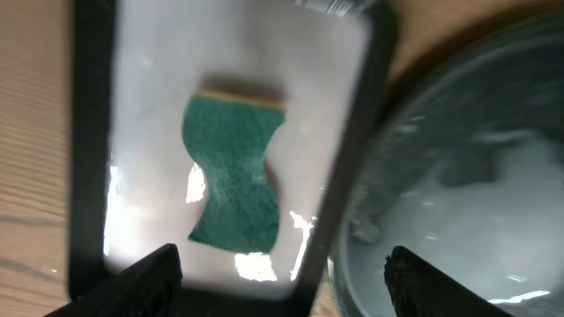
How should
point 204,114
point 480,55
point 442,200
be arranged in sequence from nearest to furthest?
point 204,114, point 480,55, point 442,200

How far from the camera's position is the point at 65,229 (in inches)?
9.50

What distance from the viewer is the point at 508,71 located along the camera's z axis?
0.219m

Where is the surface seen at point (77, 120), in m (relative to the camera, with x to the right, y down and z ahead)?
(-0.130, -0.024, 0.177)

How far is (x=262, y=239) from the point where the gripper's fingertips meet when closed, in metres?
0.131

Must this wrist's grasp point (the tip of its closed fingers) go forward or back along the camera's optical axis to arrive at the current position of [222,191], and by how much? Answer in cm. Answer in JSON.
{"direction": "forward", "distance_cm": 11.1}

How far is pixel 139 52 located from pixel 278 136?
117 millimetres

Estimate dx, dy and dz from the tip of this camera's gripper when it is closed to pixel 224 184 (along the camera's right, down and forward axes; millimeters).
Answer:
(-42, -16, 110)

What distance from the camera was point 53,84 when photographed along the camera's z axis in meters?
0.207

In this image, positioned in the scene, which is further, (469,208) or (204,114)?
(469,208)

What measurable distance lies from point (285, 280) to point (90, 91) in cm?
21.9

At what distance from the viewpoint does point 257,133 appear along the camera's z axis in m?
0.197

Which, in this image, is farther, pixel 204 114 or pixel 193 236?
pixel 193 236

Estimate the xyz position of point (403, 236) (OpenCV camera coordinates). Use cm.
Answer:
(10.8, 7.1, 26.1)

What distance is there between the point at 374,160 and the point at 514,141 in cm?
12.0

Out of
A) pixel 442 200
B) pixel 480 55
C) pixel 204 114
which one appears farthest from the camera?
pixel 442 200

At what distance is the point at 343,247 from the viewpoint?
0.261 metres

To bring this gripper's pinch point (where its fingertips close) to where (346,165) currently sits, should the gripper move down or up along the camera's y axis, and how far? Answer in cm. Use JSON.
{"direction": "up", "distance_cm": 2.9}

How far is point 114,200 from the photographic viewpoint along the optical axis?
0.232 metres

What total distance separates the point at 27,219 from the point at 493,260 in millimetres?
422

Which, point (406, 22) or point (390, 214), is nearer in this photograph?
point (406, 22)

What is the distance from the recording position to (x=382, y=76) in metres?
0.218

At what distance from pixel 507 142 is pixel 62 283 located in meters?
0.410

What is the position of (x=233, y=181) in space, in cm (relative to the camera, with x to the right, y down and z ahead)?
(-3.7, 1.6, 20.6)

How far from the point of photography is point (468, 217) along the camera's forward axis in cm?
25.8

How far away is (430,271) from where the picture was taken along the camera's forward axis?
82mm

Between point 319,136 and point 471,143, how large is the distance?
0.129 m
